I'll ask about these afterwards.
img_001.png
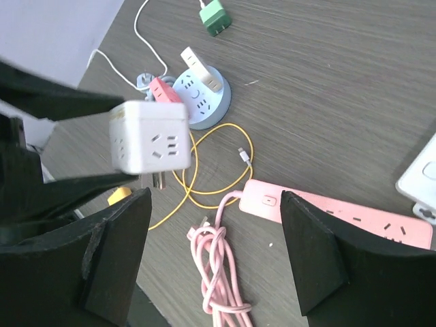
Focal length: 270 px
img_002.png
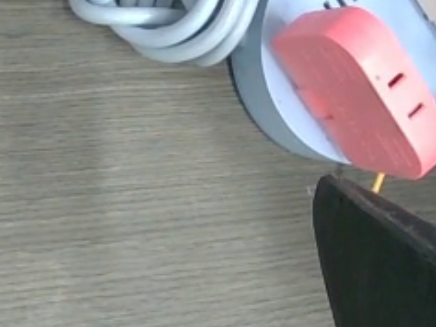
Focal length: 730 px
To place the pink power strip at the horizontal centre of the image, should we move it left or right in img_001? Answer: left
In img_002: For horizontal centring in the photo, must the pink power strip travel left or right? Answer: left
